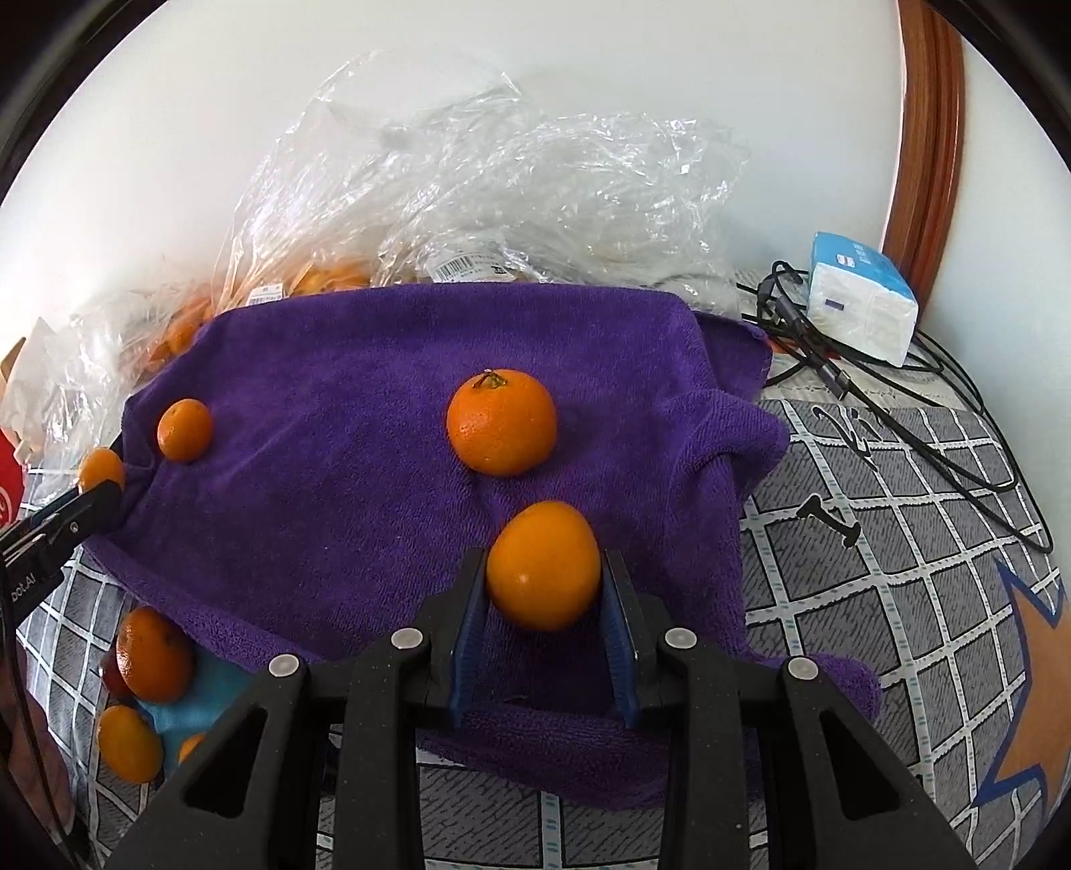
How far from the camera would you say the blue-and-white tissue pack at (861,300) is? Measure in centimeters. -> About 21.0 centimeters.
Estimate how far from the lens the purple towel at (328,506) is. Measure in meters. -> The depth is 0.155 meters.
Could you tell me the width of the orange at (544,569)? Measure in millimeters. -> The orange at (544,569): about 33 millimeters.
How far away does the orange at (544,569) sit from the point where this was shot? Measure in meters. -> About 0.101 meters.
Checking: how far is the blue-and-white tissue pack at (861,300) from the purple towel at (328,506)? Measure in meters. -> 0.342 meters
